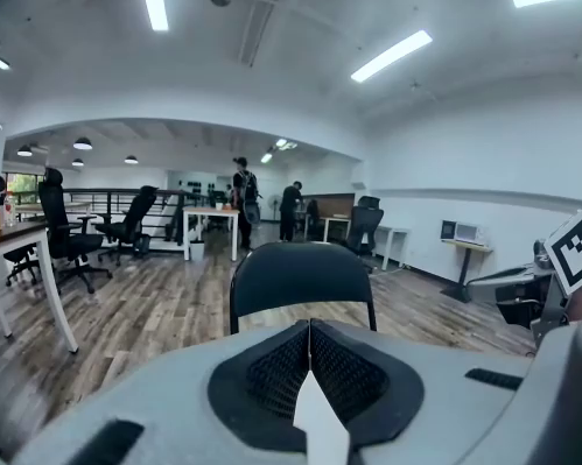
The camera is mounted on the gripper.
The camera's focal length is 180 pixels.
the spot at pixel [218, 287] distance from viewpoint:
1.71 metres
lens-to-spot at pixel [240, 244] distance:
3.34 metres
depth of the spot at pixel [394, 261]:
3.06 metres
